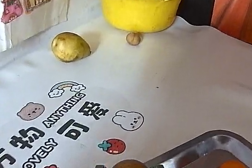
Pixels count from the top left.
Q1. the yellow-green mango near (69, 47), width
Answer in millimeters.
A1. It's about 61 mm across.

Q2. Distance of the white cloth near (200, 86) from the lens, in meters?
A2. Estimated at 0.449 m.

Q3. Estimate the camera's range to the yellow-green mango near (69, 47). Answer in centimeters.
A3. I'd estimate 44.9 cm.

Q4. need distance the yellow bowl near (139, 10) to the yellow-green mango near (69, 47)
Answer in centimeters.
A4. Straight line: 17.6 cm.

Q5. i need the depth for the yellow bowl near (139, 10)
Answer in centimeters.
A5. Approximately 53.5 cm.

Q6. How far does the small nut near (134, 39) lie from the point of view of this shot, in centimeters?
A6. Approximately 54.4 cm.

